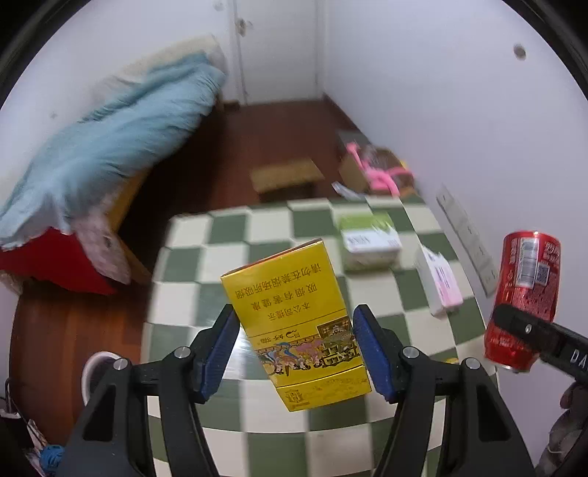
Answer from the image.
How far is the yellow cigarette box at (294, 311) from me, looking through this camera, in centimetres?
It's about 10.6 cm away.
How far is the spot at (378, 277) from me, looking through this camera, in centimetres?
It's about 34.5 cm away.
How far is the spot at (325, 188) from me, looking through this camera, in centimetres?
It's about 113.4 cm away.
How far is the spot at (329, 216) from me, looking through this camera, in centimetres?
It's about 42.5 cm away.
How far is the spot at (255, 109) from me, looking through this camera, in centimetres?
It's about 193.4 cm away.
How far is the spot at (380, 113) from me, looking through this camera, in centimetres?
It's about 106.6 cm away.
